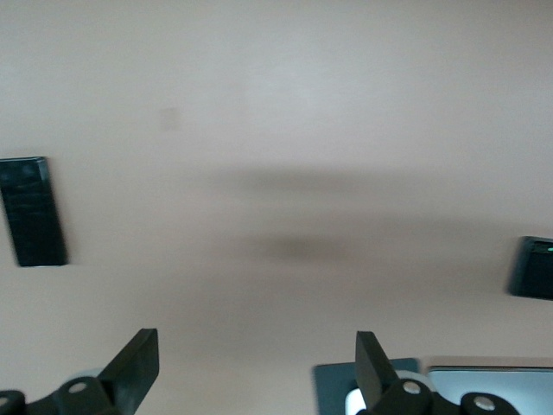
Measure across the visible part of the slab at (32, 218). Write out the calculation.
Actual size ~ 15.7 cm
Edge pixels: (19, 157), (43, 266)
Size in pixels = sqrt((43 - 19)**2 + (266 - 157)**2) = 112 px
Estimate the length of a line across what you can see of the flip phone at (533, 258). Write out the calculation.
Actual size ~ 8.7 cm
Edge pixels: (529, 297), (536, 236)
Size in pixels = sqrt((536 - 529)**2 + (297 - 236)**2) = 61 px
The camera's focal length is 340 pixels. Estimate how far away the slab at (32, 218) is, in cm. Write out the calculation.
Depth = focal length * actual size / size in pixels = 340 * 15.7 / 112 = 47.7 cm
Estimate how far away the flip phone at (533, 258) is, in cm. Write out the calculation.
Depth = focal length * actual size / size in pixels = 340 * 8.7 / 61 = 48.5 cm
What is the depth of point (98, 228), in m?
0.477
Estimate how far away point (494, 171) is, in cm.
42.4
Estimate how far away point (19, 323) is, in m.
0.523
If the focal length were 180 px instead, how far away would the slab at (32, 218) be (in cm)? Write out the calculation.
Depth = focal length * actual size / size in pixels = 180 * 15.7 / 112 = 25.2 cm
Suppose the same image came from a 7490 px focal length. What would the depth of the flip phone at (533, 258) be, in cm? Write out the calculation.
Depth = focal length * actual size / size in pixels = 7490 * 8.7 / 61 = 1068.2 cm
